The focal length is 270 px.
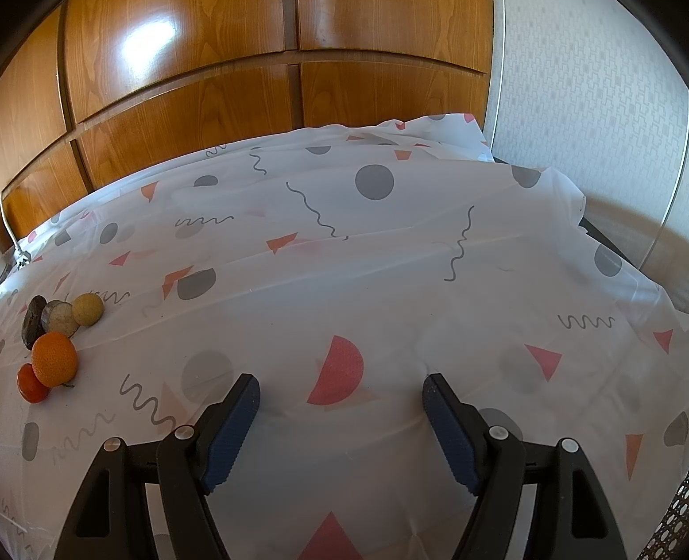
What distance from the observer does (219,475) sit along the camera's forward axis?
58mm

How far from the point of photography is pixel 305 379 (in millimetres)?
118

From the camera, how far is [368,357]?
0.127 m

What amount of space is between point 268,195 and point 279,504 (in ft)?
0.752

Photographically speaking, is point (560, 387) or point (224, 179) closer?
point (560, 387)

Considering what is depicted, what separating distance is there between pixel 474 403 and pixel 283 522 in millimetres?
96

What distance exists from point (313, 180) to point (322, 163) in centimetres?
7.4

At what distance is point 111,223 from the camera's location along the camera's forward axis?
0.782 feet

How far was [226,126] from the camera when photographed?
1.139ft

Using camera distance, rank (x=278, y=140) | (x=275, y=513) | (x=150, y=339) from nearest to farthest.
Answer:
(x=275, y=513), (x=150, y=339), (x=278, y=140)

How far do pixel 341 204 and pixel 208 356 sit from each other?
0.507ft

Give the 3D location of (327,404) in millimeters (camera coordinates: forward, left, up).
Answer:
(108, 7, -54)

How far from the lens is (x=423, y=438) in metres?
0.095

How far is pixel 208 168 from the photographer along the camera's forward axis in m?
0.271

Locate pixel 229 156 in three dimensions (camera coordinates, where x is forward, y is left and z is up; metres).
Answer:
(0.333, 0.160, 0.178)

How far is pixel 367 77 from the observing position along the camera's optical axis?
35.6cm

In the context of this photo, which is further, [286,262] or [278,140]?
[278,140]

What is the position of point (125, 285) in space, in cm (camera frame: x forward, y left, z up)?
(17.0, 17.8, 0.0)

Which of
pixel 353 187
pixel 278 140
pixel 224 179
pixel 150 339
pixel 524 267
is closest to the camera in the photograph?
pixel 150 339

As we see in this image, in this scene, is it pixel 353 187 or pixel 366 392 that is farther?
pixel 353 187

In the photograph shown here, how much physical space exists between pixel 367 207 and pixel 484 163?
109 mm

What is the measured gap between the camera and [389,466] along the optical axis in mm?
87

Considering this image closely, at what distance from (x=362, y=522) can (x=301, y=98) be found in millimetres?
478
